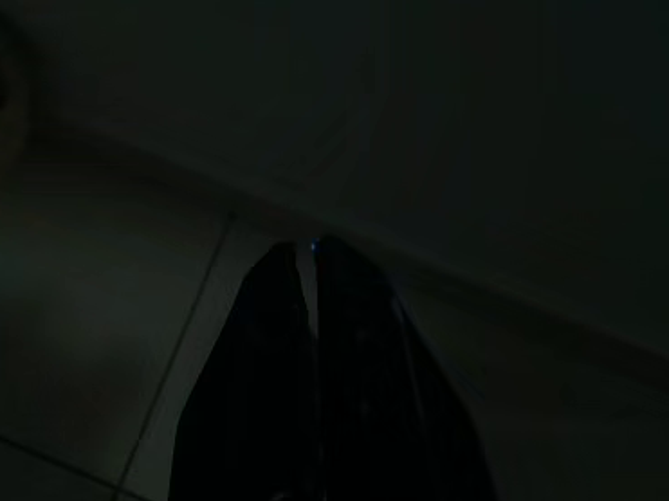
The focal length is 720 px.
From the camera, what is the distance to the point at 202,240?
68.8 centimetres

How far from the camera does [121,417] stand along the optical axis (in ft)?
2.08

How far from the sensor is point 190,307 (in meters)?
0.67

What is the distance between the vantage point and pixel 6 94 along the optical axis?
1.620 feet

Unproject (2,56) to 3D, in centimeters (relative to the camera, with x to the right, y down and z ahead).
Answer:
(-23.5, -13.7, 47.8)

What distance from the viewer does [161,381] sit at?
64.8 cm

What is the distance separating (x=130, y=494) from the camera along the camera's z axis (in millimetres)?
624

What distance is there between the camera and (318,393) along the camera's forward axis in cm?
7.8

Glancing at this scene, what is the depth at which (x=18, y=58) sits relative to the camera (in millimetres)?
491

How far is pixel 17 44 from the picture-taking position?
0.49m
